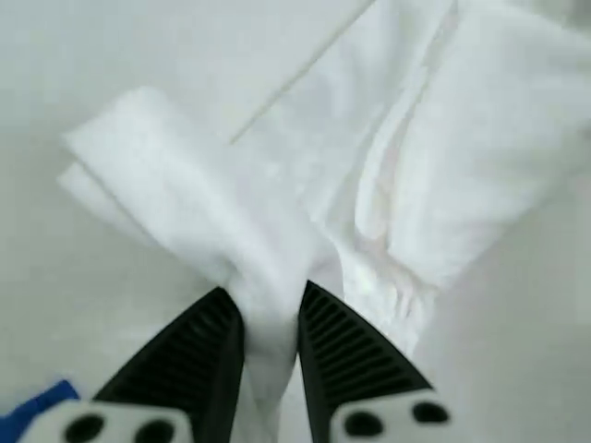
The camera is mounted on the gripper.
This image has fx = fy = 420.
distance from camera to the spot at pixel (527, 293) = 22.3 cm
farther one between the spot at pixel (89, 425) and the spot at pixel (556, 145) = the spot at pixel (556, 145)
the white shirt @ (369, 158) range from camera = 21.1 cm
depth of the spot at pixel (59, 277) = 24.3 cm
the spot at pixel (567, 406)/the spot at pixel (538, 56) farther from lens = the spot at pixel (567, 406)
